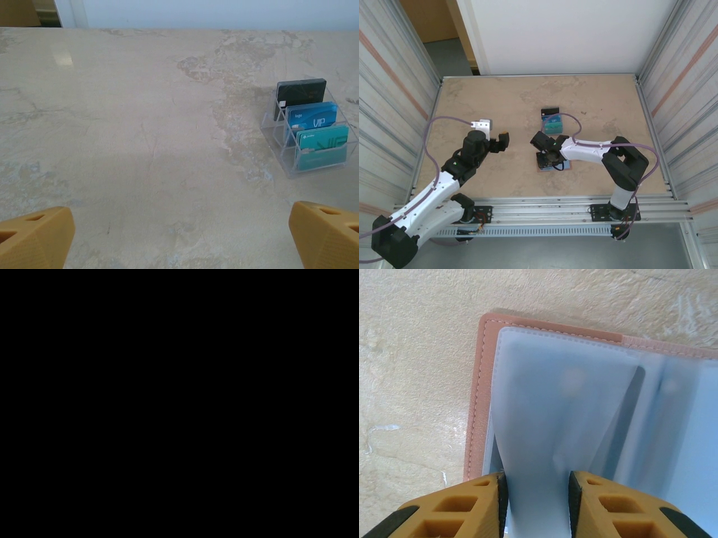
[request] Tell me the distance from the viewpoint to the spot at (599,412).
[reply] ~91 mm.
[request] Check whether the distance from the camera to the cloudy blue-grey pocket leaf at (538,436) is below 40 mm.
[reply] No.
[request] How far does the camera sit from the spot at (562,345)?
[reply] ~87 mm.
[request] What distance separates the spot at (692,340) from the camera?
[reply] ~85 mm.
